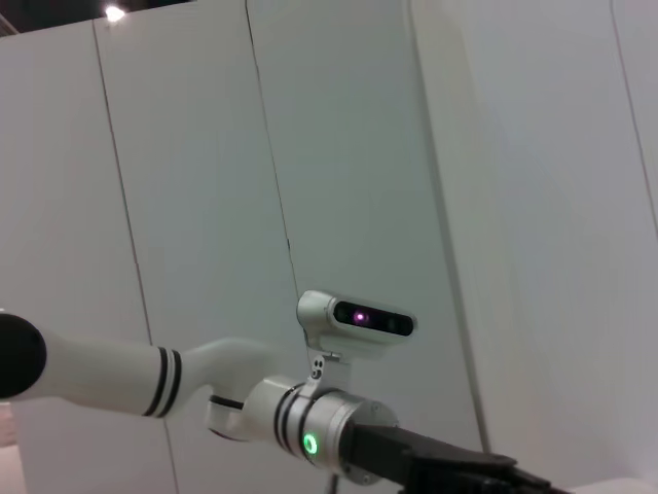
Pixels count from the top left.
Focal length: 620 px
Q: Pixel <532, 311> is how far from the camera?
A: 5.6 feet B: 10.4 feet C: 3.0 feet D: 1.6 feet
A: C
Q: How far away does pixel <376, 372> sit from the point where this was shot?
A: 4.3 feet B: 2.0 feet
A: A
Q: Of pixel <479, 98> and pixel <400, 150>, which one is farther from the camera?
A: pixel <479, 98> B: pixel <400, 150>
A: B
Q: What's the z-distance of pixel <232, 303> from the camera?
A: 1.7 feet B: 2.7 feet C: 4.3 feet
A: C
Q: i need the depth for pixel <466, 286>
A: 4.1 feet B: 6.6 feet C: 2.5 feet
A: A
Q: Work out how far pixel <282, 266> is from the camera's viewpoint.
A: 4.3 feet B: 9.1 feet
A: A
